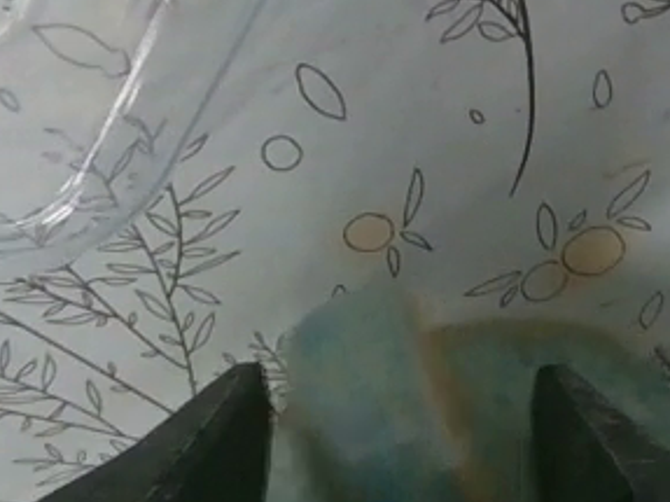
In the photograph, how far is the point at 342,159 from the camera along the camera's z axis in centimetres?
14.8

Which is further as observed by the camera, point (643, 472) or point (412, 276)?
point (412, 276)

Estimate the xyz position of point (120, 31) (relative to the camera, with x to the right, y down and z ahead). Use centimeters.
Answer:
(-2.6, -2.7, 12.6)

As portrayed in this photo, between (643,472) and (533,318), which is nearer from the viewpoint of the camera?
(643,472)

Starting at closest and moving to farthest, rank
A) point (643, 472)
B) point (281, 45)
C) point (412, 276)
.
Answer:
point (643, 472) → point (281, 45) → point (412, 276)

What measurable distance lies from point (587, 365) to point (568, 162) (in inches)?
1.78

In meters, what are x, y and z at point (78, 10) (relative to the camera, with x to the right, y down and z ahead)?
(-0.031, -0.029, 0.122)

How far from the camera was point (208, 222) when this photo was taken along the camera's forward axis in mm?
151

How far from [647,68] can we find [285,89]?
0.179 ft

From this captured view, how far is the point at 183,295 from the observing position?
0.528 ft

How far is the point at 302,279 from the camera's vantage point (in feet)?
0.539

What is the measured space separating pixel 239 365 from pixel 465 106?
2.35 inches

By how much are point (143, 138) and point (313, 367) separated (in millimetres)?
51

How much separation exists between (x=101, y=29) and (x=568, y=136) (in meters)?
0.072

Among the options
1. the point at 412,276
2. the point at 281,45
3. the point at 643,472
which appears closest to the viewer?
the point at 643,472

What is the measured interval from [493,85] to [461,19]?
0.043 ft

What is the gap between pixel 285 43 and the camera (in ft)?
0.432

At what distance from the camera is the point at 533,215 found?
16.5 centimetres

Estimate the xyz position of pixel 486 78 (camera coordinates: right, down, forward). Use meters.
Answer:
(0.022, -0.025, 0.143)

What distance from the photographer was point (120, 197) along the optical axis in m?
0.144

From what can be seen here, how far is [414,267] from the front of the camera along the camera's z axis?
0.552ft

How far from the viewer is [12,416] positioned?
0.565ft
